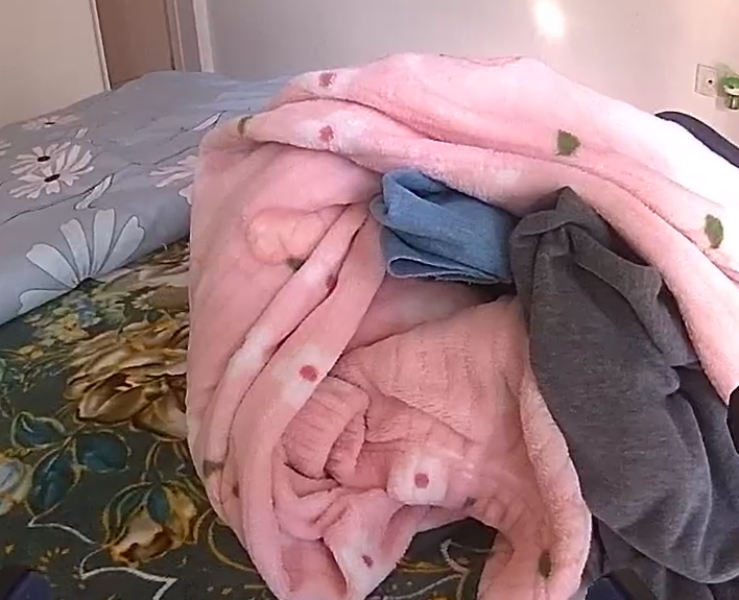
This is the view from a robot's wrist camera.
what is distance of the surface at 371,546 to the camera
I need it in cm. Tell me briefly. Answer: Looks like 31.7 centimeters.
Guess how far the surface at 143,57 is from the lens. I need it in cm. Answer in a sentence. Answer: It's 337.5 centimeters away.
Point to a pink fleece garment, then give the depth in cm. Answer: 442,394, 31.8 centimeters
